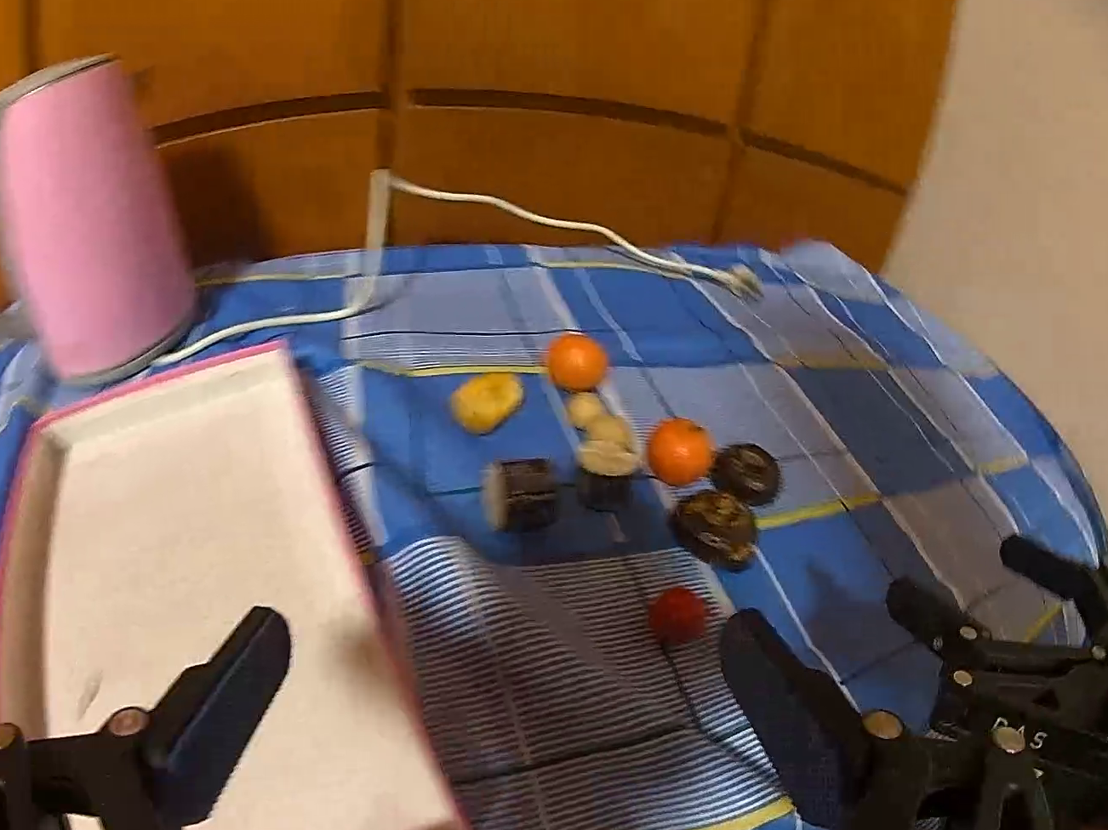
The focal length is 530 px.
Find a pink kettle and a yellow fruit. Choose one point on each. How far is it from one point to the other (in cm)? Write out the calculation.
Pink kettle: pixel (104, 285), depth ≈ 26.9 cm
Yellow fruit: pixel (482, 404), depth ≈ 29.3 cm
Difference in the image plane ≈ 27.9 cm
Depth difference = 29.3 - 26.9 = 2.4 cm
Total distance = sqrt(difference in the image plane^2 + depth difference^2) = sqrt(27.9^2 + 2.4^2) = 28.0 cm
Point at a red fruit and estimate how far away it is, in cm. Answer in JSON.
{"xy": [676, 615], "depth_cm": 20.9}
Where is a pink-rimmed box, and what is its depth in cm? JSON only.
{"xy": [169, 503], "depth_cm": 24.2}
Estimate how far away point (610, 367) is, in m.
0.373
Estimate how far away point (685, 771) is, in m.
0.167
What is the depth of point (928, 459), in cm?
34.2
